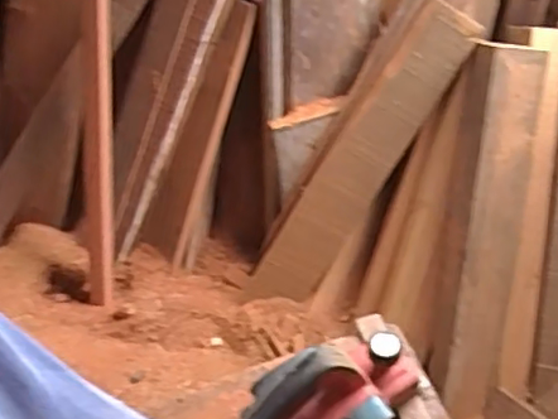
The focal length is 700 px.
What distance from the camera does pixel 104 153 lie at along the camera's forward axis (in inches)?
51.45

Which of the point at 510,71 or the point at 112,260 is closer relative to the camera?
the point at 510,71

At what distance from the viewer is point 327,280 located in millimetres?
1386

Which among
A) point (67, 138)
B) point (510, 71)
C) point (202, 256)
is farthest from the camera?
point (202, 256)

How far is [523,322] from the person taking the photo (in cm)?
137.1

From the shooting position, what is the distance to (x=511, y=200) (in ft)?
4.010

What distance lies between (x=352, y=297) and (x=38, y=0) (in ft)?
2.503

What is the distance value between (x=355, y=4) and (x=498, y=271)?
0.551m

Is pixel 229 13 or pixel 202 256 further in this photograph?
pixel 202 256

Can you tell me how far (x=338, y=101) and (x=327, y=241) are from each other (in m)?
0.273

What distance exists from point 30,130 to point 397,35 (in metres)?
0.668

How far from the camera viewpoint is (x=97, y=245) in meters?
1.377

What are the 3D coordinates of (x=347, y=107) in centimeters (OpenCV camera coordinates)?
(12.9, -19.0, 129.6)

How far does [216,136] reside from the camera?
1.313 metres

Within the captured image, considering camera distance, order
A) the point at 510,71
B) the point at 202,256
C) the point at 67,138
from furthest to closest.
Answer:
the point at 202,256 → the point at 67,138 → the point at 510,71

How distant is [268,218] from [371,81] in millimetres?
343

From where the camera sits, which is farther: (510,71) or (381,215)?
(381,215)

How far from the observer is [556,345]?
134.9cm

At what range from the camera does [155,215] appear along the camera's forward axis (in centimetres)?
134.9

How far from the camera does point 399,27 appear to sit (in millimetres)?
1222

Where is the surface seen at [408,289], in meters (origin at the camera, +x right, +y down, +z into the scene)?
(0.246, 0.151, 1.325)

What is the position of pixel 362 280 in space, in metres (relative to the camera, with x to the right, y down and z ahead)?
(0.164, 0.137, 1.367)

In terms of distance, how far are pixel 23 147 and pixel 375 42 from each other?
65.7cm
